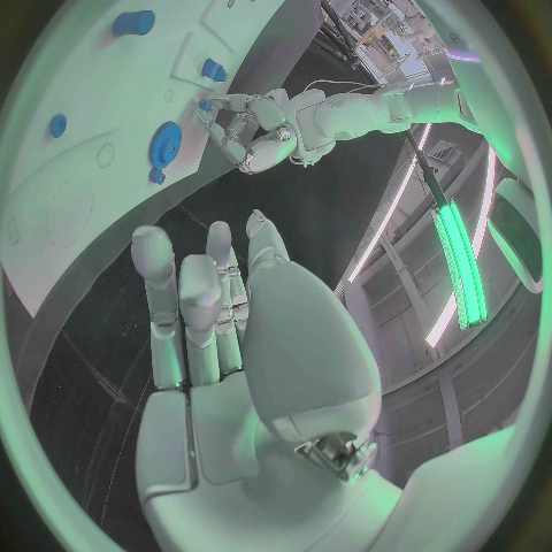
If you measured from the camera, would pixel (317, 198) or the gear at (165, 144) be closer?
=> the gear at (165, 144)
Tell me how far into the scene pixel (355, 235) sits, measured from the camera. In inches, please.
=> About 42.7 in.
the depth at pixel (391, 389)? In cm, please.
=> 119.1 cm.
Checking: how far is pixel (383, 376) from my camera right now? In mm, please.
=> 1511 mm, roughly.
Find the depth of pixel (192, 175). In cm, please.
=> I'd say 33.4 cm.
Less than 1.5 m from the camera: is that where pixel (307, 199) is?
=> Yes.
